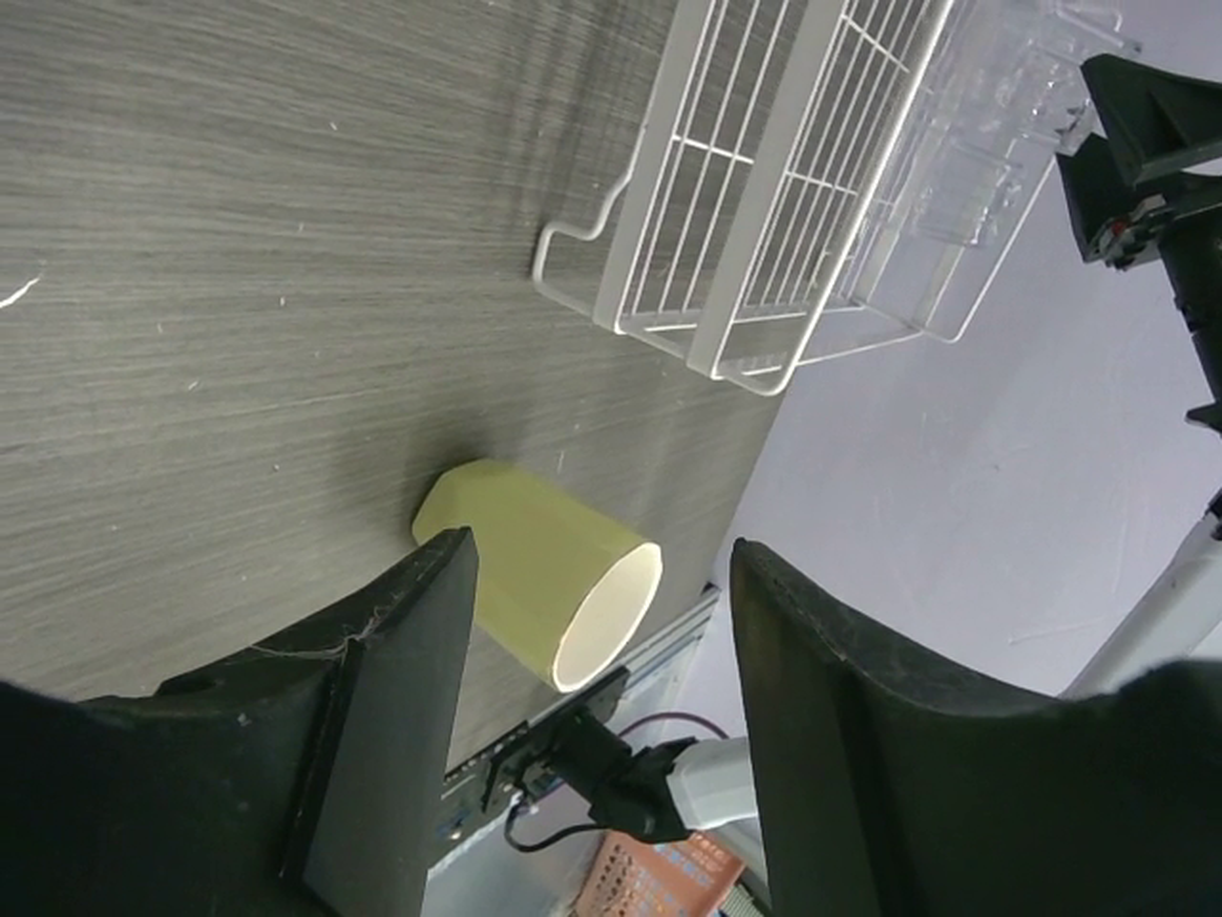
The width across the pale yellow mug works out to 7 cm.
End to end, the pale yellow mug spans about 13 cm.
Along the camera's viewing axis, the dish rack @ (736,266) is 30 cm out.
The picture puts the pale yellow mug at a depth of 33 cm.
